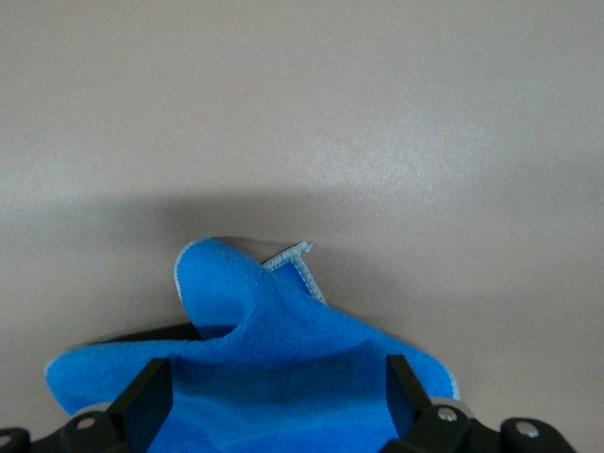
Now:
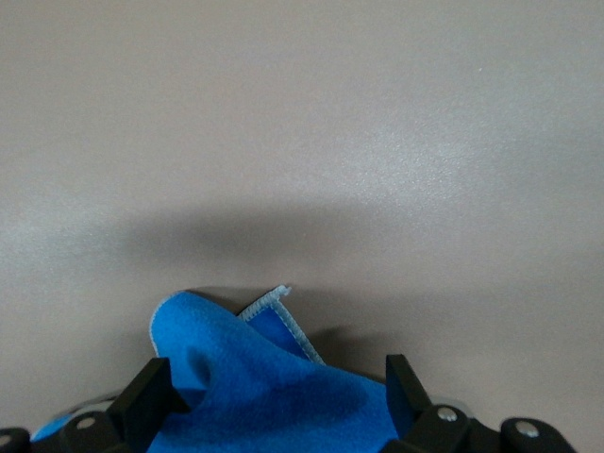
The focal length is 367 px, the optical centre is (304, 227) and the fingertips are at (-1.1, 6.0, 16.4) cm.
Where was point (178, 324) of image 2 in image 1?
[209, 262]
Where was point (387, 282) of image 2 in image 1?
[399, 250]
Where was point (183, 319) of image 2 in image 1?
[214, 258]
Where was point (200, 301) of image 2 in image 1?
[228, 247]
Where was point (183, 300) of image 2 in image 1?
[211, 244]
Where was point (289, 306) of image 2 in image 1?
[308, 262]
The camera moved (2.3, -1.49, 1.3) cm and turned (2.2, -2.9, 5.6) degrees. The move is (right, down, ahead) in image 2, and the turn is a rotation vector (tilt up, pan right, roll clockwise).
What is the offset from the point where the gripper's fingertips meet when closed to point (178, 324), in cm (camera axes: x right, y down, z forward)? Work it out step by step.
Same point in image 1: (209, 262)
Lens distortion: small
With the camera's turn undone = (209, 262) rotated by (-2.2, 2.9, -5.6) degrees = (233, 284)
Parallax in x = 233 − 178 = 55 px
Pixels from centre = 233 − 304 = -71 px
Depth = (focal length × move right − pixels from centre × move ahead) ÷ parallax = (367 × 2.3 − (-71) × 1.3) ÷ 55 = (844.1 − (-92.3)) ÷ 55 = 936.4 ÷ 55 = 17.0 cm
Right of the camera = (x − centre x) × depth ÷ focal length = (178 − 304) × 17.0 ÷ 367 = -5.8 cm
Down from the camera = (y − centre y) × depth ÷ focal length = (324 − 227) × 17.0 ÷ 367 = 4.5 cm
Offset = (right, down, depth) − fingertips = (-5.8, 4.5, 17.0) − (-1.1, 6.0, 16.4) = (-4.7, -1.5, 0.6) cm
Would closing now pinch that exact spot? maybe
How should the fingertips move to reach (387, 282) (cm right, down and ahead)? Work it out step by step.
Same point in image 1: (399, 250)
Lens distortion: small
With the camera's turn undone = (399, 250) rotated by (-2.2, 2.9, -5.6) degrees = (422, 254)
Parallax in x = 422 − 387 = 35 px
Pixels from centre = 422 − 304 = 118 px
Depth = (focal length × move right − pixels from centre × move ahead) ÷ parallax = (367 × 2.3 − 118 × 1.3) ÷ 35 = (844.1 − 153.4) ÷ 35 = 690.7 ÷ 35 = 19.7 cm
Right of the camera = (x − centre x) × depth ÷ focal length = (387 − 304) × 19.7 ÷ 367 = 4.5 cm
Down from the camera = (y − centre y) × depth ÷ focal length = (282 − 227) × 19.7 ÷ 367 = 3.0 cm
Offset = (right, down, depth) − fingertips = (4.5, 3.0, 19.7) − (-1.1, 6.0, 16.4) = (5.6, -3.0, 3.3) cm
Would closing now pinch that exact spot? no
